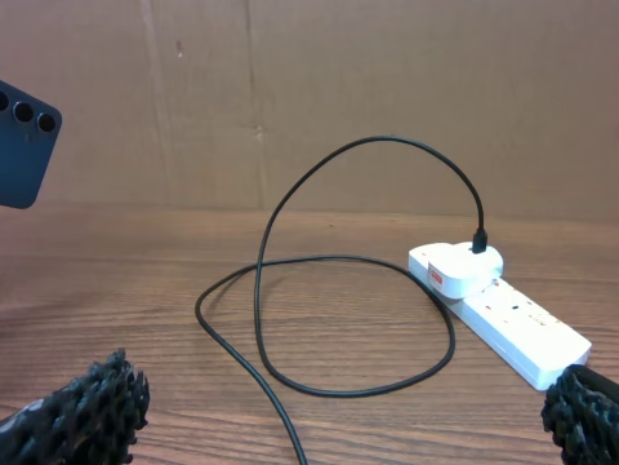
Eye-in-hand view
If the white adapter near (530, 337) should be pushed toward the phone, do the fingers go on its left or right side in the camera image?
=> Right.
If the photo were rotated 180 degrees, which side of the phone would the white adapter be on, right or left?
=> Left.
